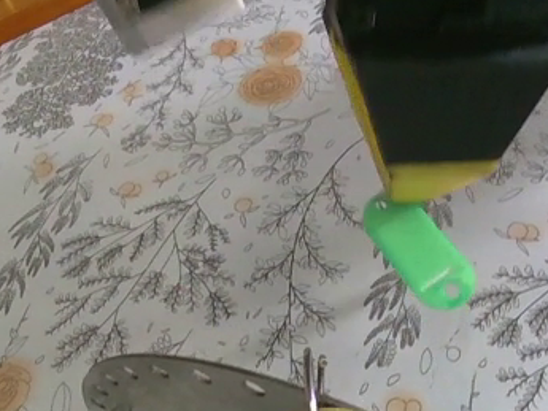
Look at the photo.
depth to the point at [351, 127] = 33.8 cm
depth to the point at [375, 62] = 15.2 cm
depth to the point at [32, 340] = 28.6 cm
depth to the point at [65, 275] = 30.8 cm
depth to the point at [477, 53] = 15.5 cm
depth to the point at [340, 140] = 33.4 cm
